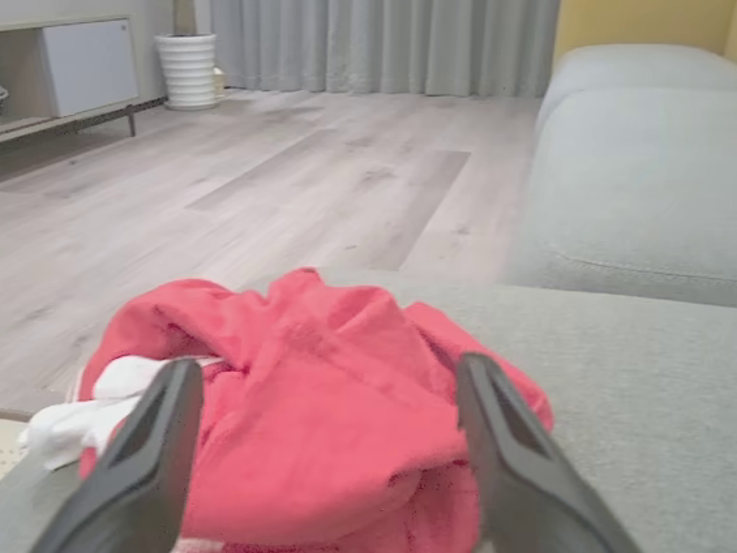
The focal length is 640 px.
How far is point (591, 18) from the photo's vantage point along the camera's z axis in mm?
2727

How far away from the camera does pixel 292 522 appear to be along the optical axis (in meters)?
0.21

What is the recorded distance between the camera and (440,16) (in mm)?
3695

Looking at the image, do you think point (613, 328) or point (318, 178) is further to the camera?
point (318, 178)

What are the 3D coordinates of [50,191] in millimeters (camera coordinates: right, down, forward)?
(-1060, -286, 2074)

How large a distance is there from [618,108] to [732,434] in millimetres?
1080

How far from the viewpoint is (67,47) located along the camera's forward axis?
235.8 centimetres

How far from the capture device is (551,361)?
0.39m

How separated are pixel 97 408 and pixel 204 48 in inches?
135.26

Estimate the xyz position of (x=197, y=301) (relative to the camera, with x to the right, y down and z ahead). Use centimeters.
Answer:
(-8.1, 1.2, 30.0)

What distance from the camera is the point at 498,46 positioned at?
144.93 inches

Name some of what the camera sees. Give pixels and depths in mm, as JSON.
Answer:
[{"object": "garment", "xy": [325, 449], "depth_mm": 225}]

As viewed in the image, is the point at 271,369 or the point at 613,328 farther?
the point at 613,328

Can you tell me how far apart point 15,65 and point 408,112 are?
72.08 inches

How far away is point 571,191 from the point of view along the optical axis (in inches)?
32.46

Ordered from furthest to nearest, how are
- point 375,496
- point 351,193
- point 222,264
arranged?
point 351,193 > point 222,264 > point 375,496

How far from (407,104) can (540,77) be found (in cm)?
78.0

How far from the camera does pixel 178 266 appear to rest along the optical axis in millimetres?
1485
